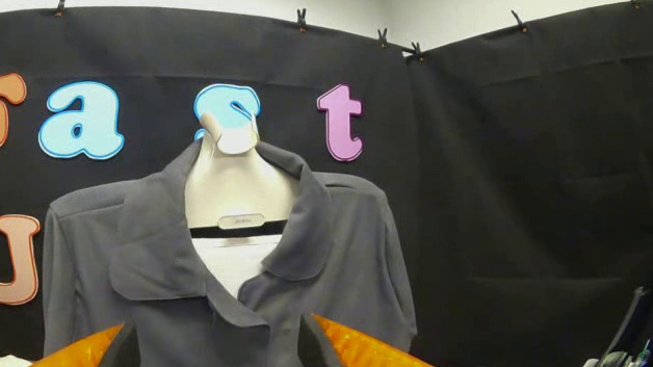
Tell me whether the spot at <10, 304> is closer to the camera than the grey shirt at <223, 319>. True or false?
False
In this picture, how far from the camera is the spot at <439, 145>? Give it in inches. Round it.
52 in
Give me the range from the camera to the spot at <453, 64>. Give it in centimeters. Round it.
129 cm
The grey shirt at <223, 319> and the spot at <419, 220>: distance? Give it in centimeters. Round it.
119 cm
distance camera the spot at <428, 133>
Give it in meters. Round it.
1.37 m
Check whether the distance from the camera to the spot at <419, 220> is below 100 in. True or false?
True
